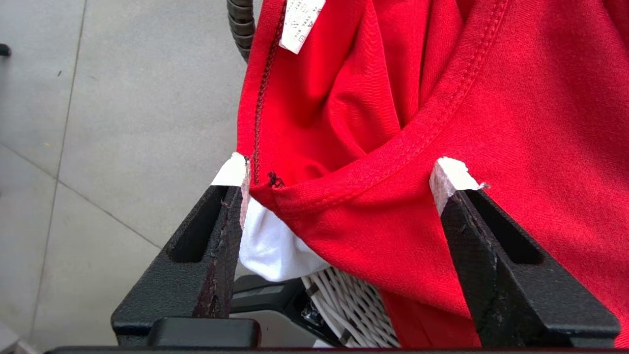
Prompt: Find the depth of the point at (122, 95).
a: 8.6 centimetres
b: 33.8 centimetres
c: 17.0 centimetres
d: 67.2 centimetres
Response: d

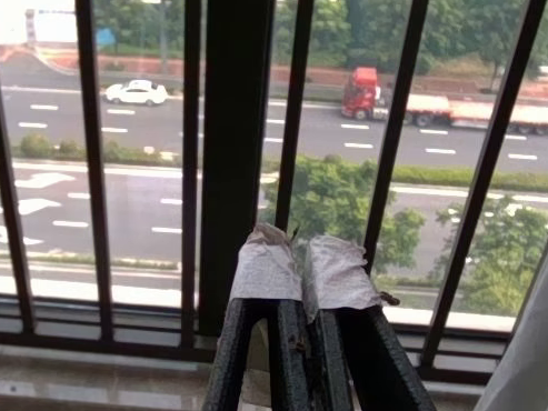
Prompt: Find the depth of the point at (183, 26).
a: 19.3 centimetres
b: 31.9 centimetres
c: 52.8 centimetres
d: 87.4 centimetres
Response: d

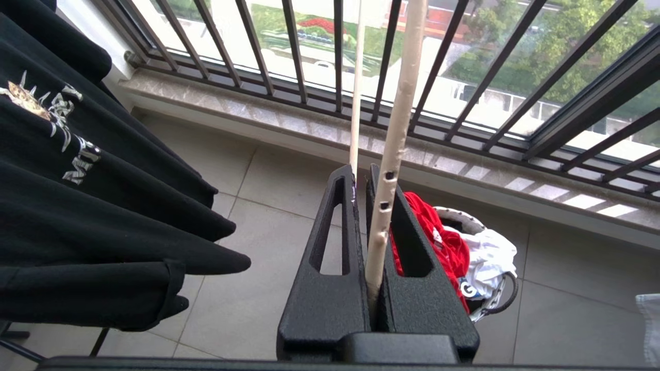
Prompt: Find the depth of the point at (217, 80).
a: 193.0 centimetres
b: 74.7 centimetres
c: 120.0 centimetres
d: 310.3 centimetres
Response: c

